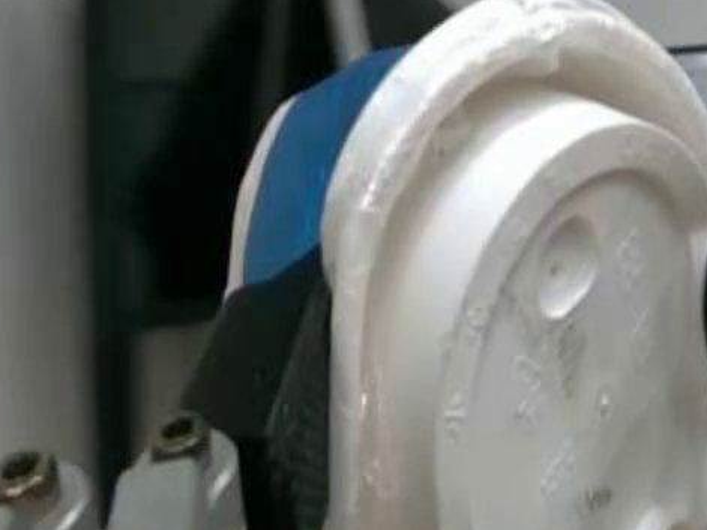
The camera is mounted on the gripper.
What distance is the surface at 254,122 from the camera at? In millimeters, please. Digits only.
956
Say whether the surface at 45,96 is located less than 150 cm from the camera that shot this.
yes
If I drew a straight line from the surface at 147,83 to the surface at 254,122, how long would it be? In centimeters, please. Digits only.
20.3
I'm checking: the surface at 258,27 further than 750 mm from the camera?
yes
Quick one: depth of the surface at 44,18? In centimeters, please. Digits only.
87.2
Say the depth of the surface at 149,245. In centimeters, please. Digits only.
77.9
